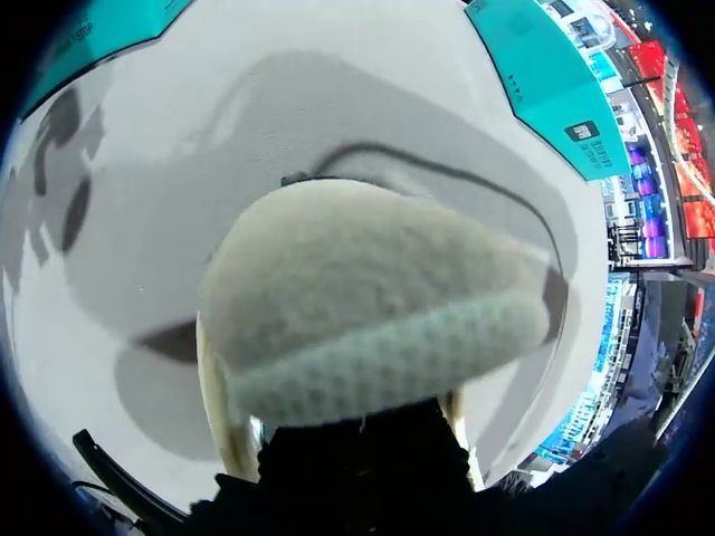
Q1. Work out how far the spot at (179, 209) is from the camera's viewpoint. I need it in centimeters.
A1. about 10.4 cm

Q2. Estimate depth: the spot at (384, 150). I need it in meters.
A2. about 0.152 m

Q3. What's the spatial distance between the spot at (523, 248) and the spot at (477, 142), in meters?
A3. about 0.119 m

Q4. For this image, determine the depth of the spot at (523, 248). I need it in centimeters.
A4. about 20.9 cm

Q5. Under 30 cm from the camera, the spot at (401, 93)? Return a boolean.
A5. true

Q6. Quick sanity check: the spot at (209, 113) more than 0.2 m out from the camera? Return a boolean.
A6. false

